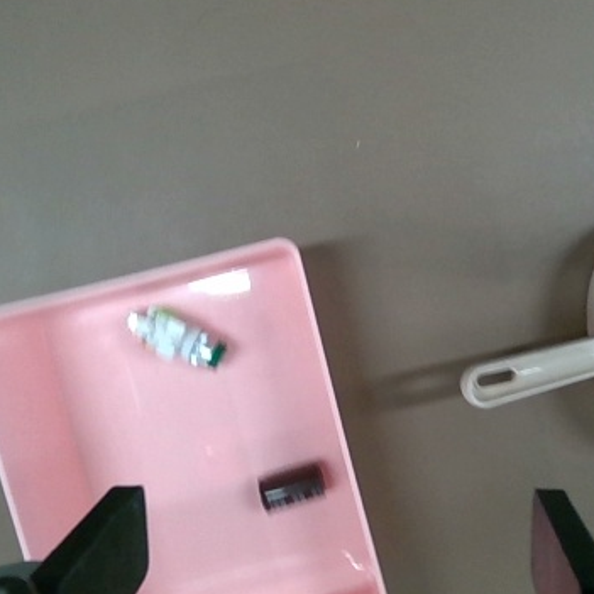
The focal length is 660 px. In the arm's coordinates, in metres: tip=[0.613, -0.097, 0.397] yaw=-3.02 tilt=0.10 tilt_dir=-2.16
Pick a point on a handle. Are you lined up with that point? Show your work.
Handle: pixel (495, 383)
Spot straight below the gripper: (339, 348)
Error right in the picture ~ 0.127 m
Error up in the picture ~ -0.030 m
Picture right, in the arm's axes = (cos(yaw), sin(yaw)) = (cos(-3.02), sin(-3.02)) = (-0.993, -0.121)
Picture up, in the arm's axes = (-sin(yaw), cos(yaw)) = (0.121, -0.993)
Move = error right * picture right + error up * picture up = 0.127 * (-0.993, -0.121) + (-0.030) * (0.121, -0.993) = (-0.130, 0.014) m
Goal = tip + move = (0.613, -0.097) + (-0.130, 0.014) = (0.483, -0.083) m
Length of the move = sqrt((-0.130)**2 + 0.014**2) = 0.131 m
Lined up (within 0.02 m)? 0.131 >= 0.02, so no
